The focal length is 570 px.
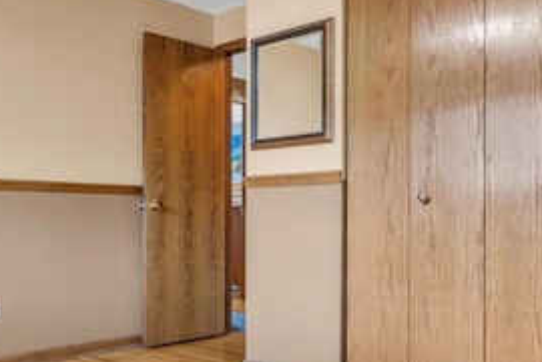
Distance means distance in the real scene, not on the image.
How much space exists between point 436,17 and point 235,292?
153 inches

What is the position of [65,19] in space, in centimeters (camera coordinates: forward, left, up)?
(339, 125, 98)

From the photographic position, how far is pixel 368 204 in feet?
9.41

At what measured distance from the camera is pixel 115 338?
3515 mm

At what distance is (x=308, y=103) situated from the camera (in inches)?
121

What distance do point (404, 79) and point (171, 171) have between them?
1.70 m

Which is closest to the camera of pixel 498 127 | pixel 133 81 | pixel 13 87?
pixel 498 127

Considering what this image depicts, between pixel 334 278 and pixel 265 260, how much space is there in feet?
1.35

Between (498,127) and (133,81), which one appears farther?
(133,81)

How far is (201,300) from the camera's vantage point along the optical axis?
4.06 meters

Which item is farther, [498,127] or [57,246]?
[57,246]

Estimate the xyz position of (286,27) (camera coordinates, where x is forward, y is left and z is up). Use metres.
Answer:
(3.19, -0.04, 0.78)

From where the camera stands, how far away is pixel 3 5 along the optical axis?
3.07 m

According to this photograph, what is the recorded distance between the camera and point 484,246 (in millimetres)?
2546

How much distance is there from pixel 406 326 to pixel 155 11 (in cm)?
259

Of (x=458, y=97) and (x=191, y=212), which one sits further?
(x=191, y=212)

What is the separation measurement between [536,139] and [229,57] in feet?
8.00

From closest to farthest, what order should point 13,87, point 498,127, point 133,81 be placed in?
point 498,127 → point 13,87 → point 133,81

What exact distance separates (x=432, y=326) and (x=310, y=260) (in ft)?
2.14

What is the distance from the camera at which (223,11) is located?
4336 millimetres

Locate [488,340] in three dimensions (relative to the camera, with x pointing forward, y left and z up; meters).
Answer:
(2.49, -0.82, -0.65)

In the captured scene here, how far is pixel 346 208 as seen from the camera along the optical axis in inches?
115

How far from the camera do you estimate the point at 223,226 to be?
14.0ft
